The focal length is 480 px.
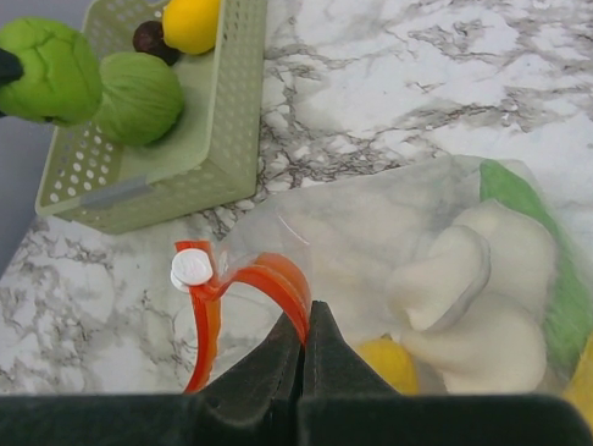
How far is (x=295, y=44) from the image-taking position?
1.694ft

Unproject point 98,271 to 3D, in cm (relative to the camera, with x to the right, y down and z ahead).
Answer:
(-21.3, 5.3, 52.7)

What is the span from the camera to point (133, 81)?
1.628 feet

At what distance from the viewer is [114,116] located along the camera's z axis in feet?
1.647

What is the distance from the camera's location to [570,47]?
36.0 cm

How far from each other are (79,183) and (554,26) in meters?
0.466

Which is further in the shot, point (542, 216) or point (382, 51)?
point (382, 51)

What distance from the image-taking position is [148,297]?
0.474 meters

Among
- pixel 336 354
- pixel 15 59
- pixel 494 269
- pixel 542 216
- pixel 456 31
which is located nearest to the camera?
pixel 336 354

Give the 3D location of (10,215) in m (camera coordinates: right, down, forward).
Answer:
(-0.378, -0.009, 0.657)

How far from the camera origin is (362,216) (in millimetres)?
390

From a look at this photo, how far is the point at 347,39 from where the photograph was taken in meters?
0.482

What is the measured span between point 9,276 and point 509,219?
0.592 meters

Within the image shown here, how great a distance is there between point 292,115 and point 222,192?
4.09 inches

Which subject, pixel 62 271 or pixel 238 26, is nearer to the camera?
pixel 238 26

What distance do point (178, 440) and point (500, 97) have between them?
39.6cm

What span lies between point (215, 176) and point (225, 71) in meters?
0.095

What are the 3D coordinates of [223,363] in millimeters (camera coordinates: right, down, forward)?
(-60, 118, 399)

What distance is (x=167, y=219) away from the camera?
50.5 centimetres

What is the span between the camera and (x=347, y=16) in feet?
1.627

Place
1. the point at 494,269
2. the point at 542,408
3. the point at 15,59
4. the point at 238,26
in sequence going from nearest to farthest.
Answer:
the point at 542,408, the point at 494,269, the point at 15,59, the point at 238,26

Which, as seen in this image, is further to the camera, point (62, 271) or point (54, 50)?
point (62, 271)
